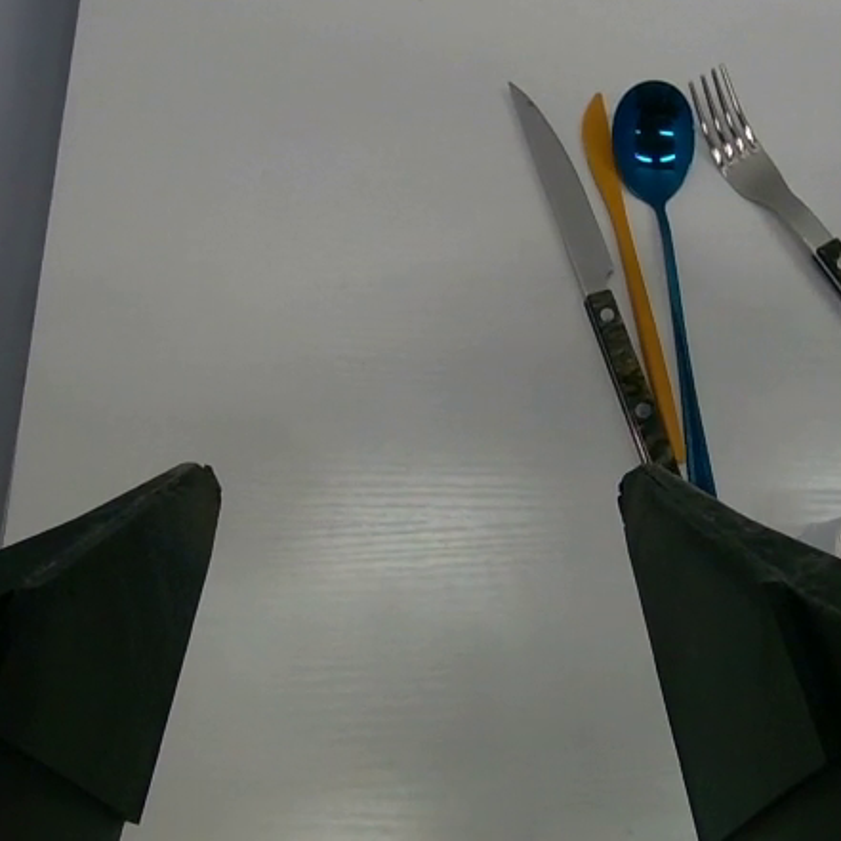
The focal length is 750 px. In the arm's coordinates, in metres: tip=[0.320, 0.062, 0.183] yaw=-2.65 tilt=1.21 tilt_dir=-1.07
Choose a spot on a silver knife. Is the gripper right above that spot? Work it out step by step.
Silver knife: at (569, 212)
Going straight down, the gripper lands at: (454, 563)
Offset right in the picture ≈ 0.056 m
Offset up in the picture ≈ 0.162 m
Picture right, in the arm's axes = (cos(yaw), sin(yaw)) = (cos(-2.65), sin(-2.65)) = (-0.882, -0.472)
Picture up, in the arm's axes = (-sin(yaw), cos(yaw)) = (0.472, -0.882)
Move = offset right · picture right + offset up · picture up = 0.056 · (-0.882, -0.472) + 0.162 · (0.472, -0.882) = (0.027, -0.169) m
Target = tip + move = (0.320, 0.062) + (0.027, -0.169) = (0.347, -0.107) m
Distance to move = √(0.027² + (-0.169)²) = 0.171 m
Lined up (within 0.02 m)? 0.171 ≥ 0.02, so no
